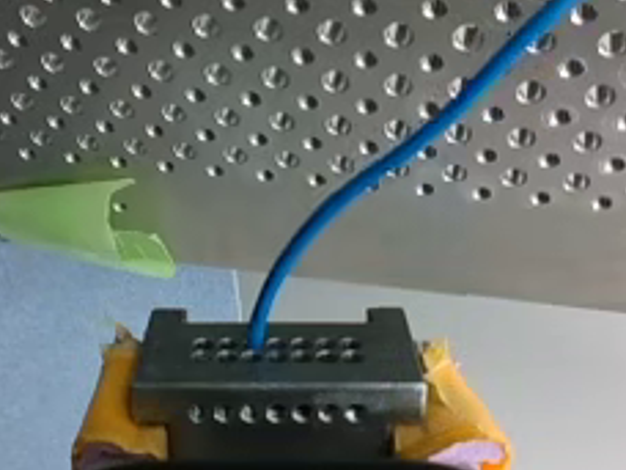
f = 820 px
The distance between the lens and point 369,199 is 0.32 m.
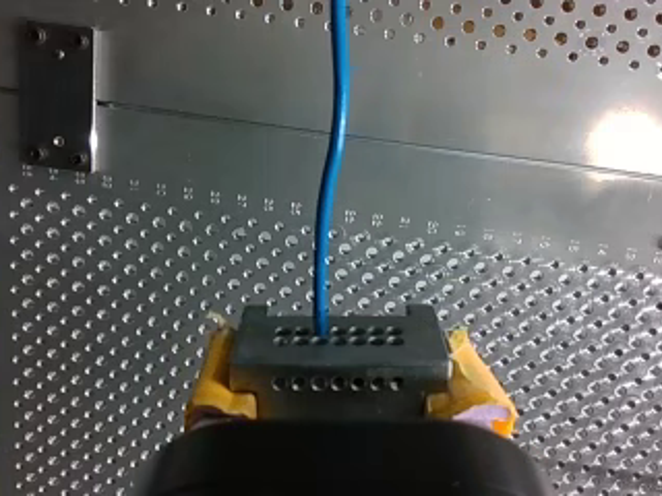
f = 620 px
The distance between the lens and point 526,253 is 0.45 m.
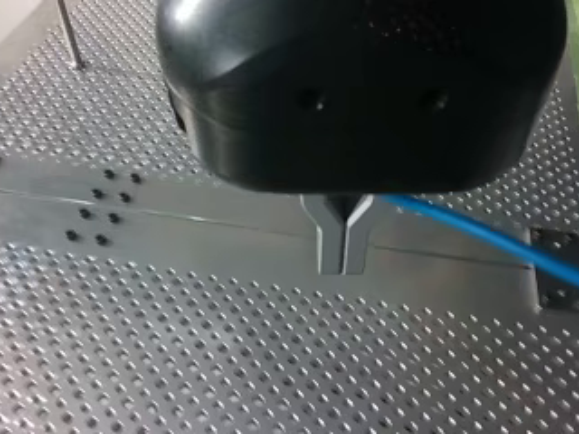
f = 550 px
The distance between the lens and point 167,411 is 0.42 m.
